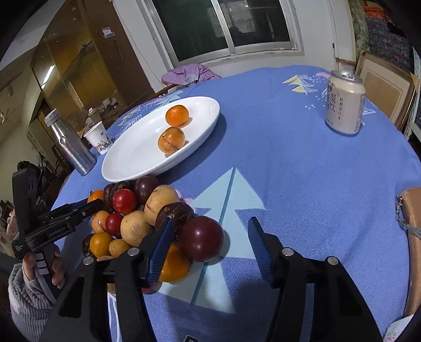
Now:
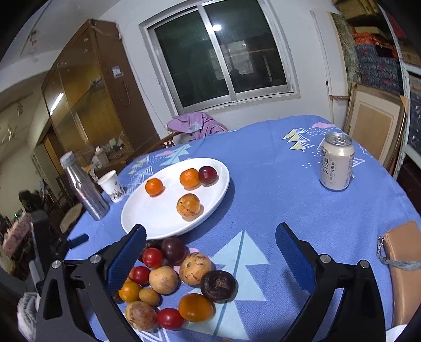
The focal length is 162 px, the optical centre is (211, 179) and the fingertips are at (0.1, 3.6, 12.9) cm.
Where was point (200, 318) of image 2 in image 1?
[172, 277]
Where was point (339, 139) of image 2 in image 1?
[348, 76]
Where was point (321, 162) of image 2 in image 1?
[328, 100]
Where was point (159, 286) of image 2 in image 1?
[129, 236]
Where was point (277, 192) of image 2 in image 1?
[276, 129]
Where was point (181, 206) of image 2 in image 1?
[162, 139]
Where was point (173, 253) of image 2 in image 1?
[146, 194]
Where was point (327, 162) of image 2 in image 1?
[335, 98]
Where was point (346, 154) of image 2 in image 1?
[357, 91]
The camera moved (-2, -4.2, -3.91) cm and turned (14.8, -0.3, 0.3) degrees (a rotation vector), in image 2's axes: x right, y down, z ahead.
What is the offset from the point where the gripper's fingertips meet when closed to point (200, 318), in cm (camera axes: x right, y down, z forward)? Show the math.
In image 1: (172, 277)
Lens distortion: too large to triangulate
Depth ≈ 12.9 cm
Right of the camera ≈ -1.2 cm
Down from the camera ≈ 15.3 cm
Offset = (right, down, depth) - fingertips = (-1.2, 15.3, 12.9) - (0.1, 3.6, 12.9) = (-1.3, 11.7, 0.0) cm
Between the fingers? no
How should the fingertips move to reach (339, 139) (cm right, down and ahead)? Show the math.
In image 1: (348, 76)
Lens distortion: too large to triangulate
Depth ≈ 20.3 cm
Right of the camera ≈ 21.6 cm
Down from the camera ≈ -6.8 cm
Offset = (right, down, depth) - fingertips = (21.6, -6.8, 20.3) - (0.1, 3.6, 12.9) = (21.5, -10.4, 7.4) cm
Between the fingers? no
